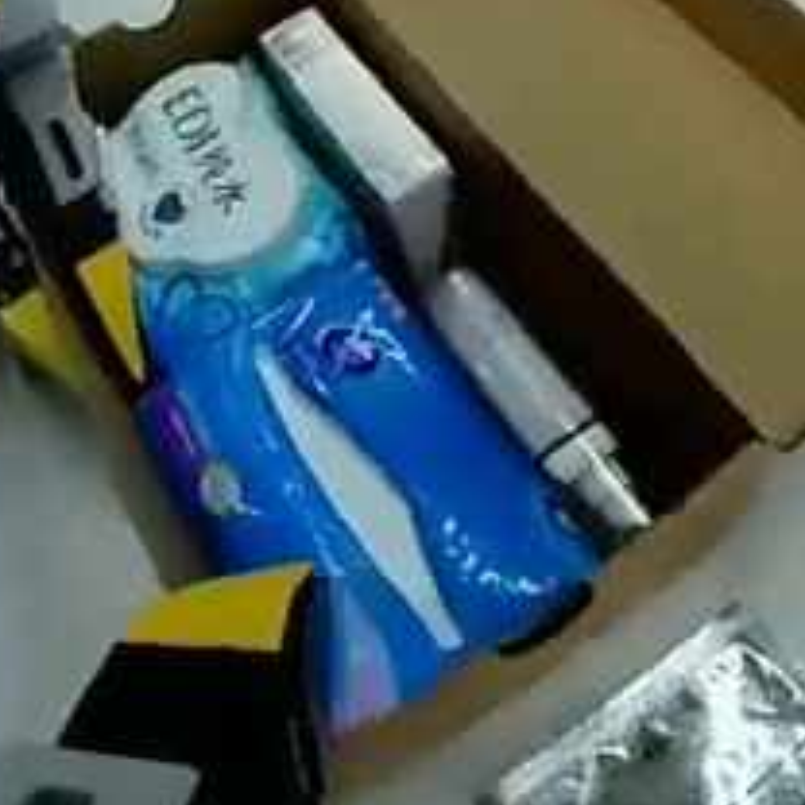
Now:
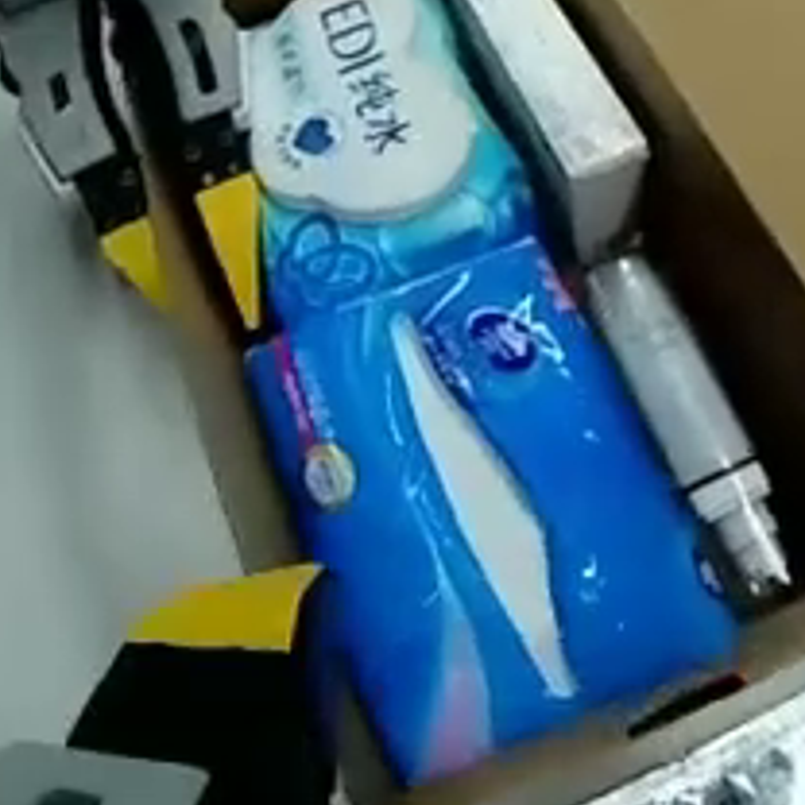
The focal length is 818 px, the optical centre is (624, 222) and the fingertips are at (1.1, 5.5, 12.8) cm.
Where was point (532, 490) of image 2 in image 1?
[394, 472]
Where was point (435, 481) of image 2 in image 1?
[310, 479]
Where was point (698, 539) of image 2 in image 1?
[551, 493]
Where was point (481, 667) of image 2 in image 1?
[378, 634]
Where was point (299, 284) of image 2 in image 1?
[174, 335]
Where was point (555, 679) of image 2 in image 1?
[442, 633]
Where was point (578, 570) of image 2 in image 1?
[444, 533]
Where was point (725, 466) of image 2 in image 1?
[570, 430]
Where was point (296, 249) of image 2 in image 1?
[167, 307]
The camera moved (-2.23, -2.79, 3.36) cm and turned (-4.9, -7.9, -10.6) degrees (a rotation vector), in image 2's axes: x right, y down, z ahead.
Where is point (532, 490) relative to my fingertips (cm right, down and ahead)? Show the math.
Same point in image 1: (394, 472)
Lens distortion: large, but it mostly cancels out here
Without the rotation = (394, 472) rotated by (4.9, 7.9, 10.6) degrees = (481, 357)
Disparity in y = 357 - 490 = -133 px
Pixels from centre = 357 - 222 = 135 px
Depth = (focal length * move down - pixels from centre * move ahead) / disparity = (818 * (-2.79) - 135 * 3.36) / (-133) = (-2282.22 - 453.6) / (-133) = -2735.82 / (-133) = 20.6 cm
Right of the camera ≈ -2.4 cm
Down from the camera ≈ 7.0 cm
Offset = (right, down, depth) - fingertips = (-2.4, 7.0, 20.6) - (1.1, 5.5, 12.8) = (-3.5, 1.5, 7.8) cm
Between the fingers? no
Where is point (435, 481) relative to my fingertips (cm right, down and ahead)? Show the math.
Same point in image 1: (310, 479)
Lens distortion: large, but it mostly cancels out here
Without the rotation = (310, 479) rotated by (4.9, 7.9, 10.6) degrees = (405, 347)
Disparity in y = 347 - 481 = -134 px
Pixels from centre = 347 - 222 = 125 px
Depth = (focal length * move down - pixels from centre * move ahead) / disparity = (818 * (-2.79) - 125 * 3.36) / (-134) = (-2282.22 - 420) / (-134) = -2702.22 / (-134) = 20.2 cm
Right of the camera ≈ -4.9 cm
Down from the camera ≈ 6.8 cm
Offset = (right, down, depth) - fingertips = (-4.9, 6.8, 20.2) - (1.1, 5.5, 12.8) = (-6.0, 1.3, 7.4) cm
Between the fingers? no
